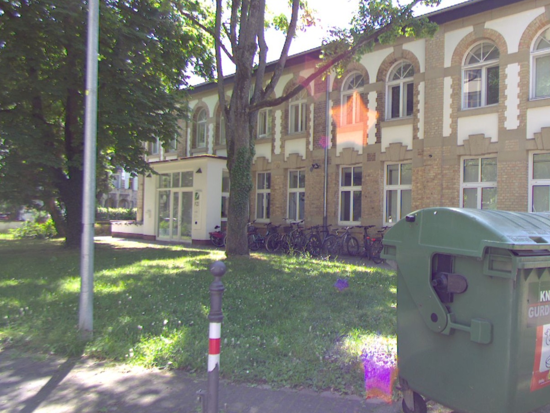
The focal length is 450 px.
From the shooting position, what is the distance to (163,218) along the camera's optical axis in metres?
24.5

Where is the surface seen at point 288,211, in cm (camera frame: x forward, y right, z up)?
(1954, 60, -22)

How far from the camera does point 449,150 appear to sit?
1387 cm

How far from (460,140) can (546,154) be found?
8.18 feet

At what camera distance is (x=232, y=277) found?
8615 mm

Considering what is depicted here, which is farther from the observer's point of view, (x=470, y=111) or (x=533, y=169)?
(x=470, y=111)

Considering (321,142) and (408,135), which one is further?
(321,142)

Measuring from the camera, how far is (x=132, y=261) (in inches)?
450

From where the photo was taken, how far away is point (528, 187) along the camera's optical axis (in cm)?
1223

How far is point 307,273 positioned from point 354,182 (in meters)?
8.67

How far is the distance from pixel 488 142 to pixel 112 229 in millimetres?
21237

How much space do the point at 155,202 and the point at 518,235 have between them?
22173 millimetres

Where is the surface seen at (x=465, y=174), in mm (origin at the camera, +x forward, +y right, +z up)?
(13981, 6116, 980)

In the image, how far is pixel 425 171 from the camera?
47.1ft

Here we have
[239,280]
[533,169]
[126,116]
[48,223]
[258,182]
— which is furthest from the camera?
[48,223]

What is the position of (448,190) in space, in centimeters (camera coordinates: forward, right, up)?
(1383, 550, 49)

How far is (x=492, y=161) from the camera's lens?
13480 millimetres

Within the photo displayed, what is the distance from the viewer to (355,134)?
54.8 ft

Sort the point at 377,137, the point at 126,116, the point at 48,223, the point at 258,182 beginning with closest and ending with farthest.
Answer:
the point at 126,116
the point at 377,137
the point at 258,182
the point at 48,223

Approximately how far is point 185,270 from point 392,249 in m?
7.13

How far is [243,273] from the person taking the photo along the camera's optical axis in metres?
9.19

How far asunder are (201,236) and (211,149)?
5.08 meters

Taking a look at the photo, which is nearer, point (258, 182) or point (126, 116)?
point (126, 116)
